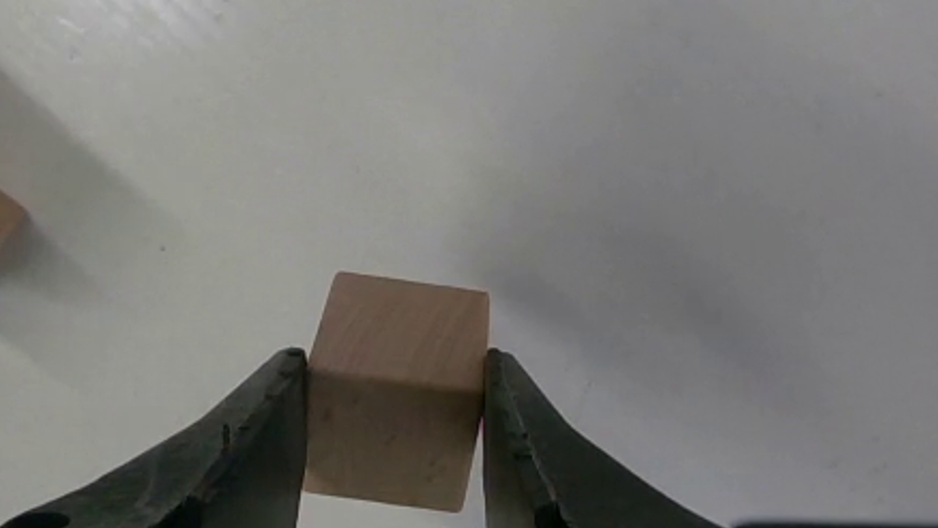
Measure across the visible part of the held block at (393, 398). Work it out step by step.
Physical span ≈ 4.2 cm
Edge pixels: (379, 500), (410, 281)
Span in the image = √((410 - 379)² + (500 - 281)²) = 221 px
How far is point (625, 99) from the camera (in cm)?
20.2
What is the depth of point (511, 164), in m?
0.210
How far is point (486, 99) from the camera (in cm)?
20.3
